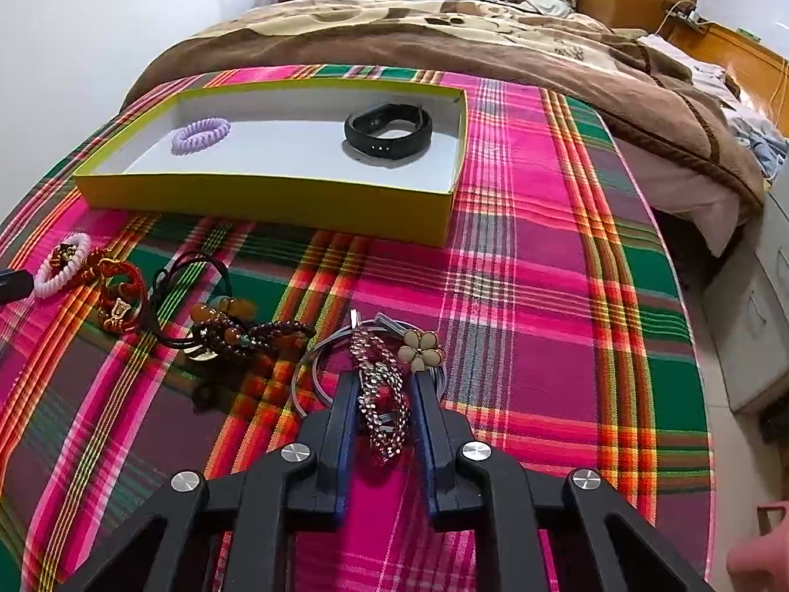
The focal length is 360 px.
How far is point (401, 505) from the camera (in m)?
0.104
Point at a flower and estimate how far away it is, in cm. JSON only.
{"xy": [421, 352], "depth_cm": 12.7}
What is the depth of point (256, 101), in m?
0.278
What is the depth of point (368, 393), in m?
0.120
